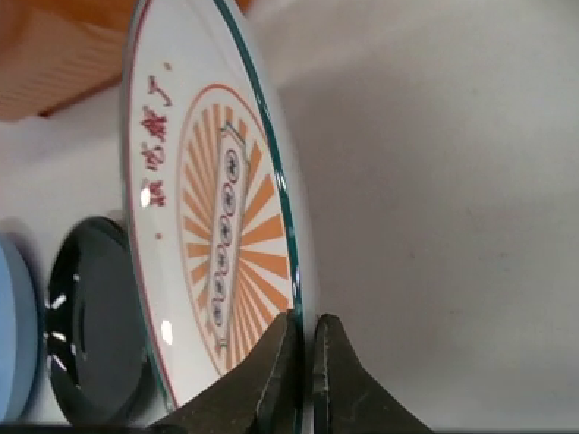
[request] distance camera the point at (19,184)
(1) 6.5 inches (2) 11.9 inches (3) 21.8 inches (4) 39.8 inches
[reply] 3
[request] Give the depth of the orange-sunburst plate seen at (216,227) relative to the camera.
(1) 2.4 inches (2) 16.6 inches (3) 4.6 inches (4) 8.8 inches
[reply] 4
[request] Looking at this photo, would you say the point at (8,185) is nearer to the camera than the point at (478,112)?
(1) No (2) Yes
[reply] 1
